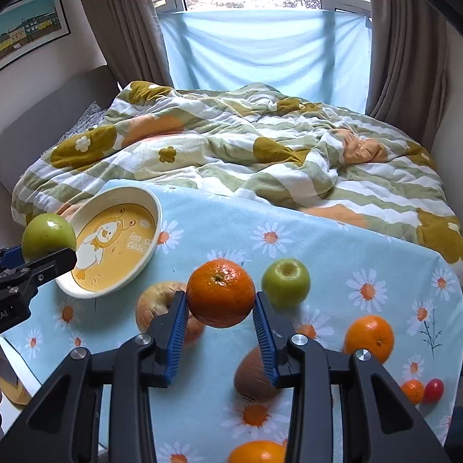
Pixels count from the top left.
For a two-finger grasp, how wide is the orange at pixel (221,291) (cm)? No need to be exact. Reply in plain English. That'd be about 4 centimeters.
